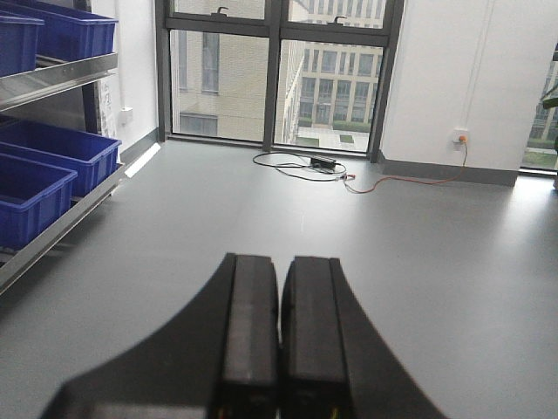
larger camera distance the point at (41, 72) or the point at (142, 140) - The point at (142, 140).
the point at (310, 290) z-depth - 0.3 feet.
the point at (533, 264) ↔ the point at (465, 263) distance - 1.1 feet.
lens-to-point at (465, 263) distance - 6.5 feet.
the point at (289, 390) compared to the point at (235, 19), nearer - The point at (289, 390).
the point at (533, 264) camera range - 6.6 feet.
